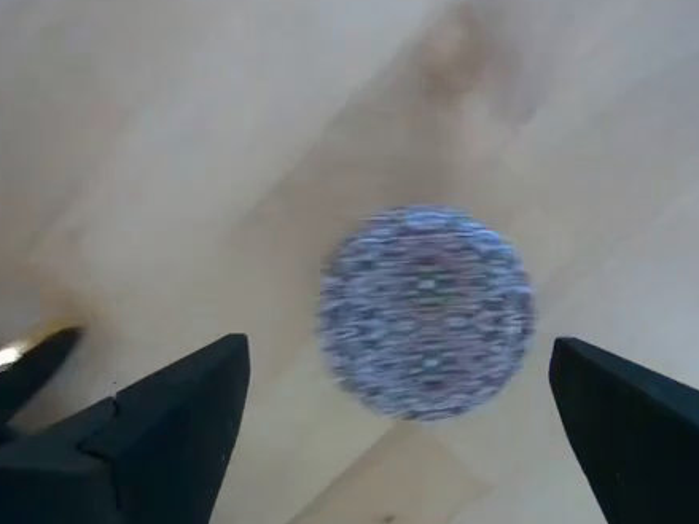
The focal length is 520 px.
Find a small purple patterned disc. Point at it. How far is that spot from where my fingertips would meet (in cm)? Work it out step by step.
Where the fingertips would meet: at (398, 357), depth: about 11.0 cm
Small purple patterned disc: at (425, 285), depth: about 14.5 cm
Ahead = object depth - fingertip depth = 14.5 - 11.0 = 3.5 cm
Right of the fingertips: about 1.1 cm
Down from the fingertips: about -1.4 cm
Straight-line distance = sqrt(ahead^2 + right^2 + down^2) = sqrt(3.5^2 + 1.1^2 + (-1.4)^2) = 3.9 cm
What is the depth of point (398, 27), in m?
0.16
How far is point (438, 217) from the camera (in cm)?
14.5
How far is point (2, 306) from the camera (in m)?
0.18
